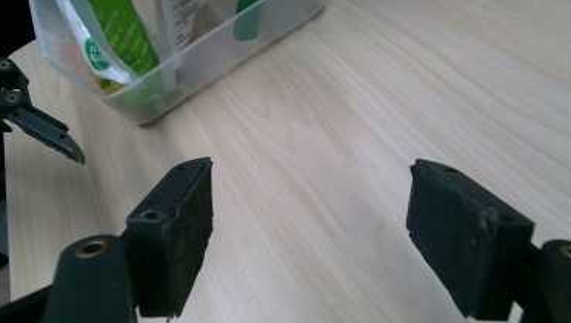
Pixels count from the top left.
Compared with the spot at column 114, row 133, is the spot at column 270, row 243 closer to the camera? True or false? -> true
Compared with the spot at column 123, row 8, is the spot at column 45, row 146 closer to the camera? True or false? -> false
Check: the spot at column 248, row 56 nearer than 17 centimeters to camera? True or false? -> false
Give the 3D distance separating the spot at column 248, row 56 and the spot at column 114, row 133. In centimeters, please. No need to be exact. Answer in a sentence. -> The Euclidean distance from the spot at column 248, row 56 to the spot at column 114, row 133 measures 15 centimeters.
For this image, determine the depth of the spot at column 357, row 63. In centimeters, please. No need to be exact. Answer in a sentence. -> From the look of it, the spot at column 357, row 63 is 27 centimeters from the camera.
